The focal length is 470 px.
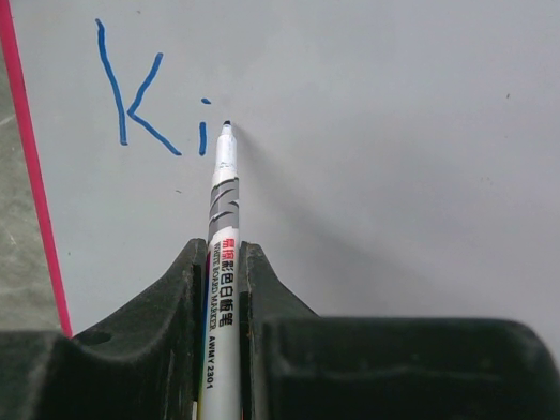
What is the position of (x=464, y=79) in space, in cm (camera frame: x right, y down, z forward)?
(7.6, -5.4, 19.6)

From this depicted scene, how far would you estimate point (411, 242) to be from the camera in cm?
25.6

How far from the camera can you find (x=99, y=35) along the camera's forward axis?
6.67 inches

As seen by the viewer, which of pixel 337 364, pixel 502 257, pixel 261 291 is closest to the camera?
pixel 337 364

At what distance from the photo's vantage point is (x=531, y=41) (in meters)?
0.187

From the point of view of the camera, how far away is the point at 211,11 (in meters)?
0.168

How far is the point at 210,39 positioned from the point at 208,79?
0.055 feet

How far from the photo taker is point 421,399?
32 mm

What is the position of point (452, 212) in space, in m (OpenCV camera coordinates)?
(0.088, 0.001, 0.244)

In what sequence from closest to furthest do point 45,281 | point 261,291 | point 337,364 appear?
point 337,364
point 261,291
point 45,281

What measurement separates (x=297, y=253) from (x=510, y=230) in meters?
0.114

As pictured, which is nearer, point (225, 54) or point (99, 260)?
point (225, 54)

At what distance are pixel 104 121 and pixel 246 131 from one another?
0.061 meters

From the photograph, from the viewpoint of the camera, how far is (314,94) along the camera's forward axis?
0.636 feet

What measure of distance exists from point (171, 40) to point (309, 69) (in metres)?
0.055

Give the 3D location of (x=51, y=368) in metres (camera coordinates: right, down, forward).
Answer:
(-0.019, 0.013, 0.037)

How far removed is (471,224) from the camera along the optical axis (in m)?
0.251

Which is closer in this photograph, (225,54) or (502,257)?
(225,54)

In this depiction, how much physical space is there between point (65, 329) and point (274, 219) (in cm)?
15.5

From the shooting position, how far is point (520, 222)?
0.832 ft

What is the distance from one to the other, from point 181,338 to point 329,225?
163 mm

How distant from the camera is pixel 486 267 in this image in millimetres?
275

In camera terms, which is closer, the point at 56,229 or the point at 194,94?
the point at 194,94
